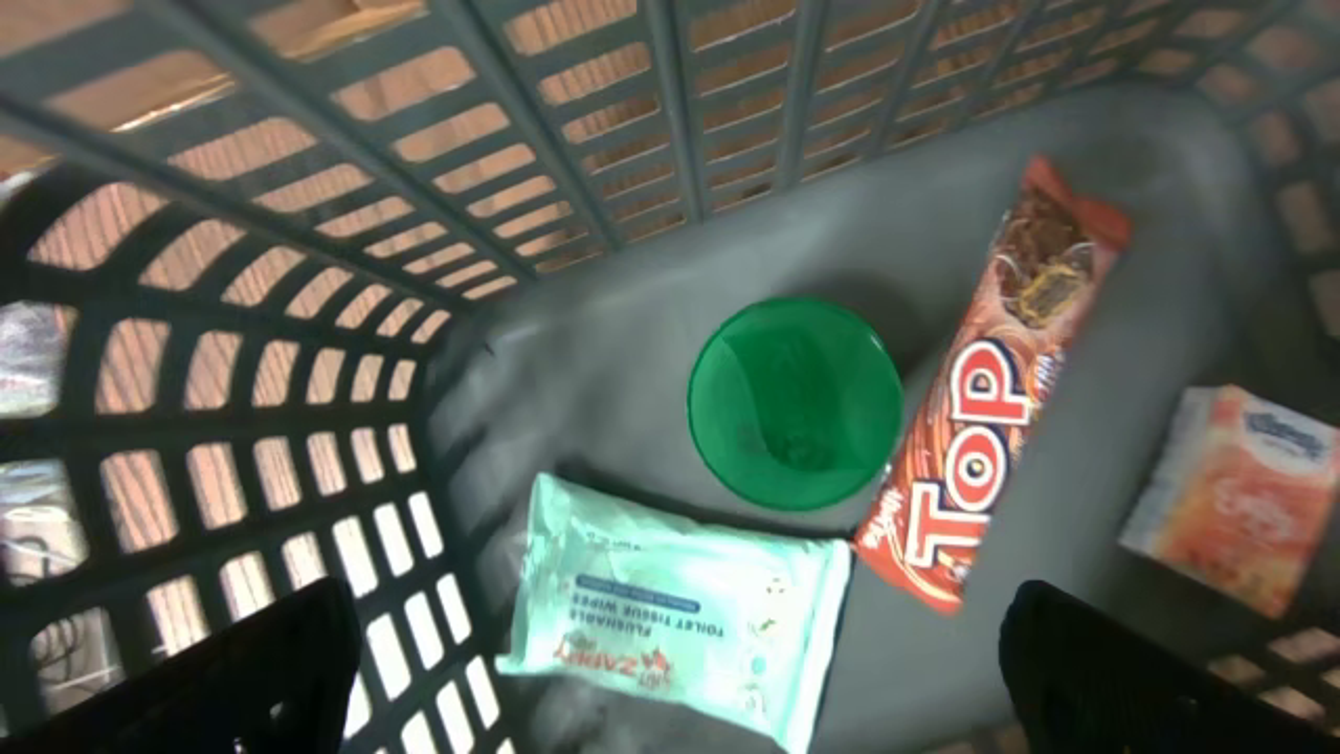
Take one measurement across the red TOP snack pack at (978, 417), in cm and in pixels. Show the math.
Physical size ≈ 17.3 cm
Endpoints: (901, 585), (1081, 198)
Size in pixels = √((1081 − 901)² + (585 − 198)²) = 427 px
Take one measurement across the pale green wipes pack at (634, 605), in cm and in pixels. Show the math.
Physical size ≈ 12.6 cm
Endpoints: (522, 580), (831, 650)
Size in pixels = √((831 − 522)² + (650 − 580)²) = 317 px
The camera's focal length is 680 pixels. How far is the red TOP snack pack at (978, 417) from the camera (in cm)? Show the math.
Distance from the camera = focal length × physical size ÷ size in pixels = 680 × 17.3 ÷ 427 = 27.6 cm
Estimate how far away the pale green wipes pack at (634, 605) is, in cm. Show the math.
Distance from the camera = focal length × physical size ÷ size in pixels = 680 × 12.6 ÷ 317 = 27.0 cm
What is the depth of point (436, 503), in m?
0.282
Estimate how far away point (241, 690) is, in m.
0.072
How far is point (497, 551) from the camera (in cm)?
29.3
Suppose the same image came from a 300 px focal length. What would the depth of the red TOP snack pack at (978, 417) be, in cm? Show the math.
Distance from the camera = focal length × physical size ÷ size in pixels = 300 × 17.3 ÷ 427 = 12.2 cm
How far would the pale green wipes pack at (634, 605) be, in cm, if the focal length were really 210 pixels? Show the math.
Distance from the camera = focal length × physical size ÷ size in pixels = 210 × 12.6 ÷ 317 = 8.3 cm
